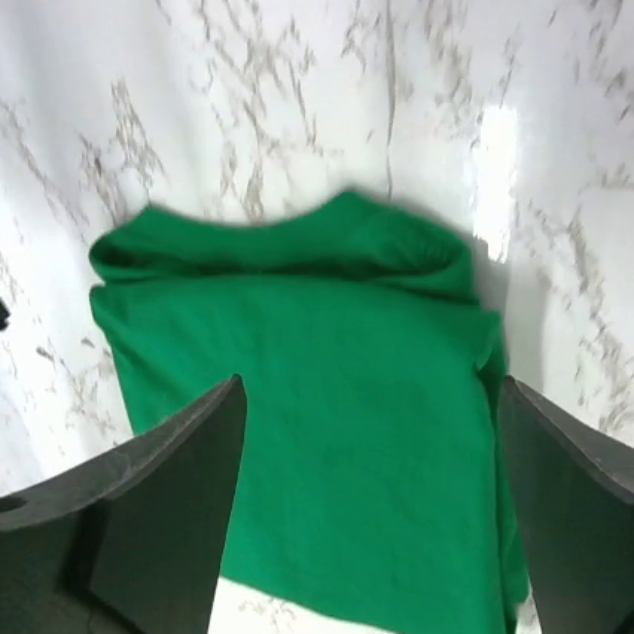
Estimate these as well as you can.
How far are the pincers' tips from the green cloth at (372,512)?

I estimate 14.3 cm.

